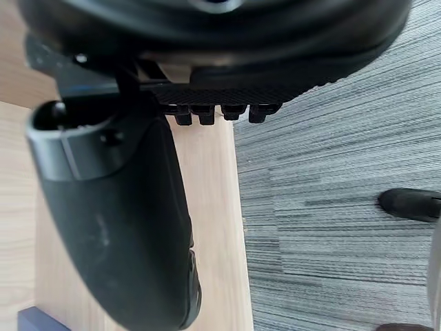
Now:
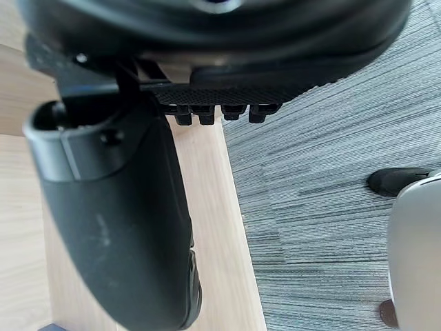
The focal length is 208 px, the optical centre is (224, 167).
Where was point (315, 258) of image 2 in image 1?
[315, 272]
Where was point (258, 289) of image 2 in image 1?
[250, 296]
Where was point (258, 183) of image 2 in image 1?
[264, 187]
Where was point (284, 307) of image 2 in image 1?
[275, 317]
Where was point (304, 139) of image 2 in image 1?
[317, 148]
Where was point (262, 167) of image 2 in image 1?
[270, 172]
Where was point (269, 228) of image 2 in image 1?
[270, 235]
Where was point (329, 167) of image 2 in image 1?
[340, 179]
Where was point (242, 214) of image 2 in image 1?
[243, 217]
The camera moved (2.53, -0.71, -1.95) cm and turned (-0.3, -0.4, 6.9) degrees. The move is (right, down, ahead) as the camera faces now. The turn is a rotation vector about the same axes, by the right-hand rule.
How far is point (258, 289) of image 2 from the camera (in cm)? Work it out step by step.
Same point in image 1: (250, 296)
Lens distortion: small
Without the rotation = (250, 296) rotated by (0.3, 0.4, -6.9) degrees = (267, 291)
Parallax in x = 267 - 258 = 9 px, too small to triangulate
Depth by eye ≈ 67.3 cm
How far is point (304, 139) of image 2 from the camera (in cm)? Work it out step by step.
Same point in image 1: (317, 148)
Lens distortion: small
Without the rotation = (317, 148) rotated by (0.3, 0.4, -6.9) degrees = (316, 136)
Parallax in x = 316 - 304 = 12 px
Pixels from centre = 316 - 224 = 92 px
Depth = (focal length · move right - pixels from centre · move ahead) / parallax = (208 · 2.53 - 92 · (-1.95)) / 12 = (526.24 - (-179.4)) / 12 = 705.64 / 12 = 58.8 cm
